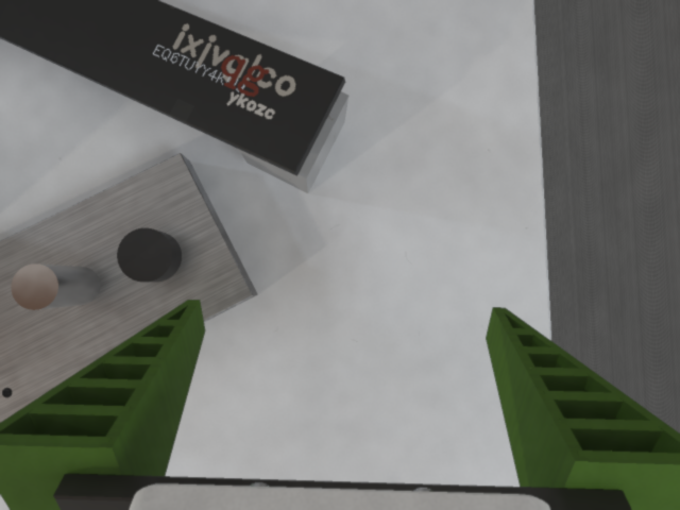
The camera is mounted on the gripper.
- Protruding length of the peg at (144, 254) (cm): 1.5
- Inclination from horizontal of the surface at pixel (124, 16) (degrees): 11
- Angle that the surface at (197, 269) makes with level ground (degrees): 0
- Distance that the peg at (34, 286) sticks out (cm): 3.7
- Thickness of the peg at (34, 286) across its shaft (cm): 1.8
